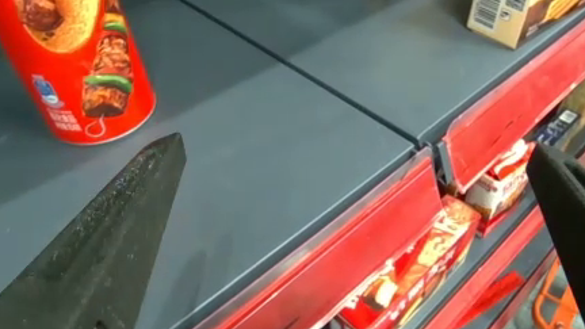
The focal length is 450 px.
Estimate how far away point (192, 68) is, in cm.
31.7
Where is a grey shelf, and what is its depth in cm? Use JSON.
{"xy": [293, 79], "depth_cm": 30.5}
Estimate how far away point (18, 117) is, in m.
0.286
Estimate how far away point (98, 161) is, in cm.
25.7
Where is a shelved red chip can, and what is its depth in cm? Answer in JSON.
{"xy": [84, 52], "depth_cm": 23.2}
